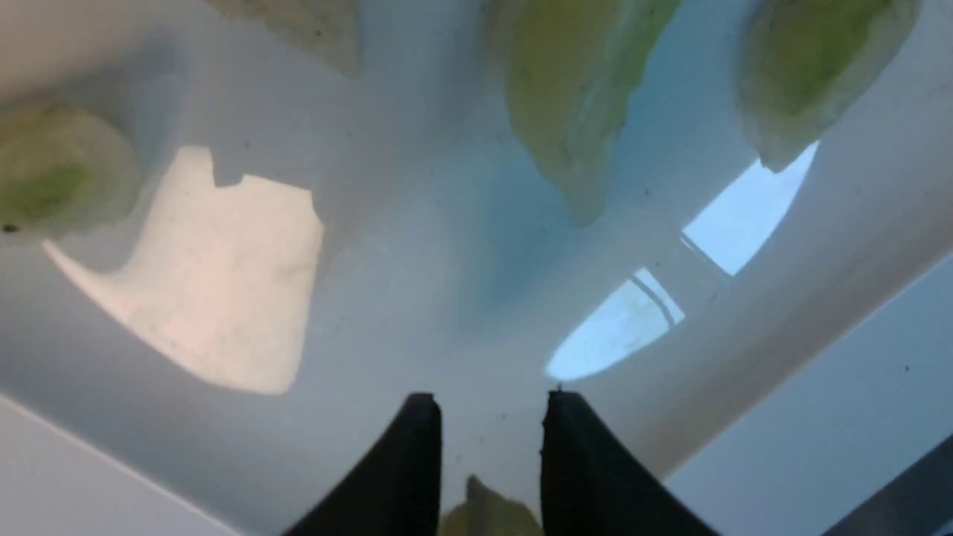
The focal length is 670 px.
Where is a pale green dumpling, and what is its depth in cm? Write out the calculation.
Location: (71, 176)
Edges: (71, 106), (71, 232)
Span in pixels = 232 - 106 = 126 px
Real span: about 2.4 cm
Depth = focal length * real span / span in pixels = 670 * 2.4 / 126 = 12.8 cm
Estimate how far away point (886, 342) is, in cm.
19.7
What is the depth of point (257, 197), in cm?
14.2
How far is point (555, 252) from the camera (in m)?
0.160
